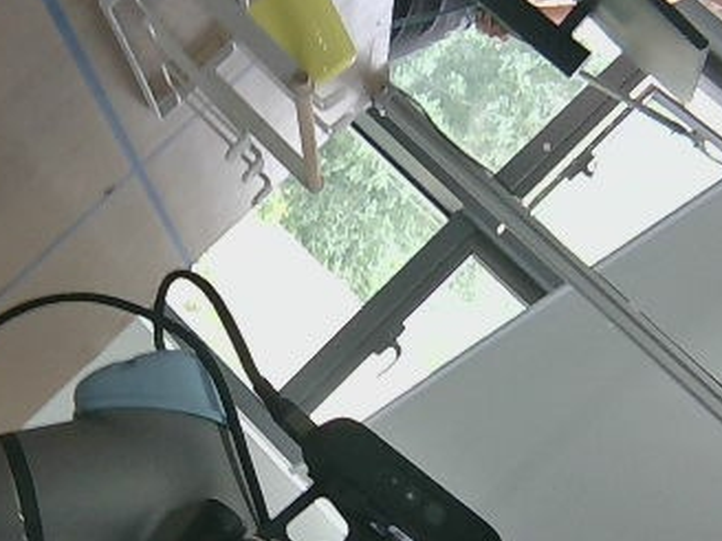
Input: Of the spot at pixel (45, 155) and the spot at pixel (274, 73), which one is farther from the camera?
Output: That's the spot at pixel (45, 155).
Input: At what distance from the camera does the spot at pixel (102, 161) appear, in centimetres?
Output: Around 101.3 cm.
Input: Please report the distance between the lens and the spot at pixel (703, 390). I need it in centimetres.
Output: 142.0 cm or so.
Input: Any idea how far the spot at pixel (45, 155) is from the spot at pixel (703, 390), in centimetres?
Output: Approximately 94.2 cm.
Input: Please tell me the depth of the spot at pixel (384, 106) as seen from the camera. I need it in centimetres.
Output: I'd say 152.9 cm.
